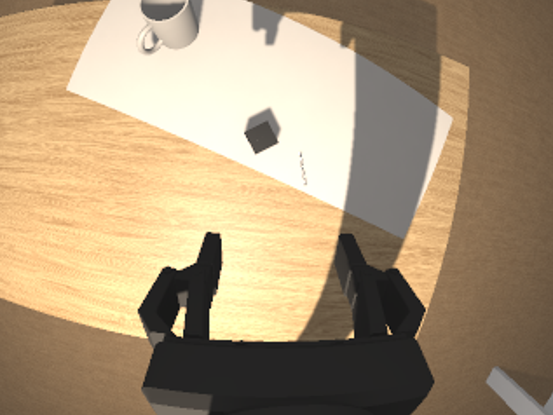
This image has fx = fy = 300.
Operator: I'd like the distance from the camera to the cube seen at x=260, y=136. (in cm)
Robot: 42.7 cm
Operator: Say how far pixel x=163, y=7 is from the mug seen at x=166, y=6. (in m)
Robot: 0.006 m
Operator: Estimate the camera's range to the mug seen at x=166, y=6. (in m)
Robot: 0.365 m
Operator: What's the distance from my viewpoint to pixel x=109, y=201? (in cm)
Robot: 45.1 cm
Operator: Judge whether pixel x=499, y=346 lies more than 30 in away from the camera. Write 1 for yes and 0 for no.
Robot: 1
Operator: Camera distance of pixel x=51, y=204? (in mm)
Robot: 436 mm
